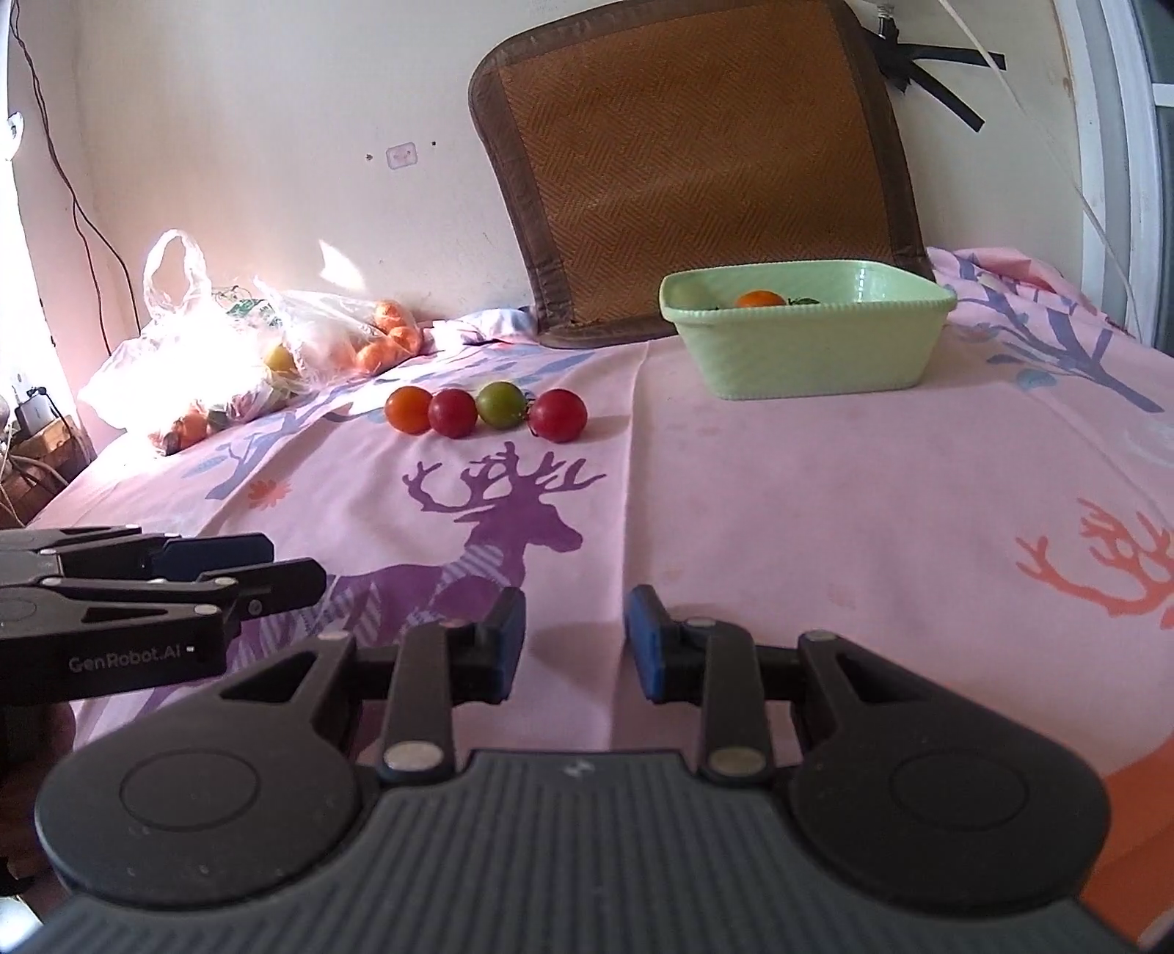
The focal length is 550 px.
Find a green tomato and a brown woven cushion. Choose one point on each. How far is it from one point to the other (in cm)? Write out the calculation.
Green tomato: at (499, 402), depth ≈ 29.6 cm
Brown woven cushion: at (654, 137), depth ≈ 41.6 cm
Gap in the image plane ≈ 28.1 cm
Depth gap = 41.6 − 29.6 = 12.0 cm
Total distance = √(gap in the image plane² + depth gap²) = √(28.1² + 12.0²) = 30.6 cm
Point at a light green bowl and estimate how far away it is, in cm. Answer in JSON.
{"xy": [874, 326], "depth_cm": 23.5}
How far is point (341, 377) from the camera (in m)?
0.473
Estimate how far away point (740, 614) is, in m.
0.154
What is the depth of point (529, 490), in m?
0.241
